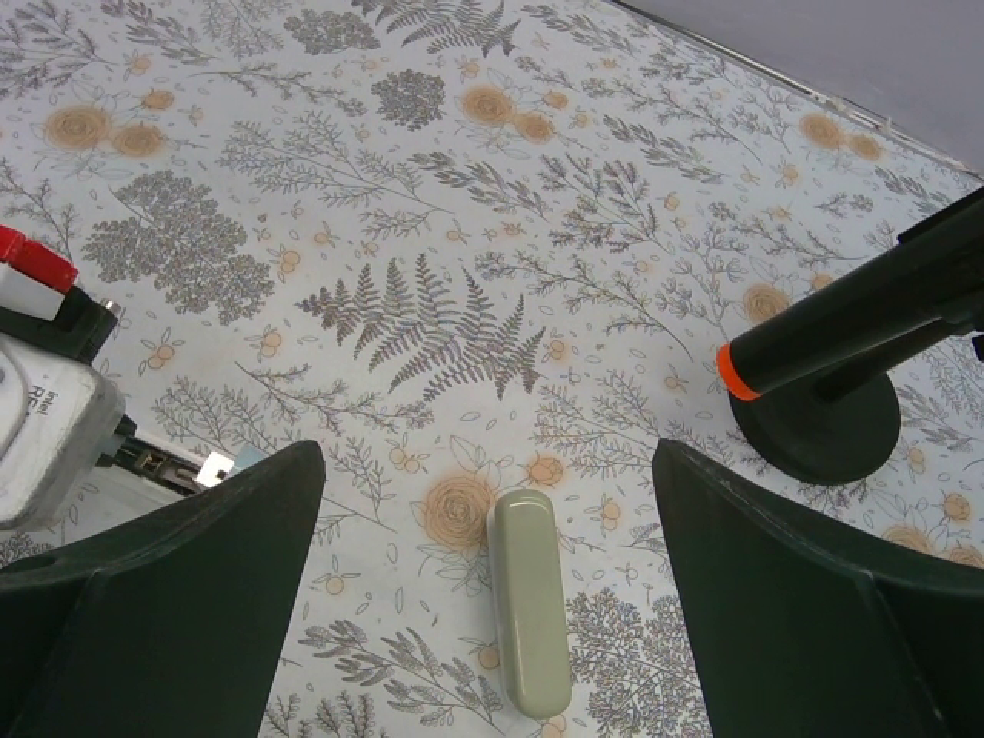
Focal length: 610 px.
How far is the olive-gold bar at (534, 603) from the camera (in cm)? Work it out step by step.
True size ≈ 3.4 cm
Endpoints: (494, 607), (563, 601)
Apparent size = √((563 − 494)² + (607 − 601)²) = 69 px
Distance from the camera = focal length × true size / apparent size = 610 × 3.4 / 69 = 30.1 cm
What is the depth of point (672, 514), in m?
0.134
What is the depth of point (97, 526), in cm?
31.1
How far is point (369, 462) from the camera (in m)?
0.345
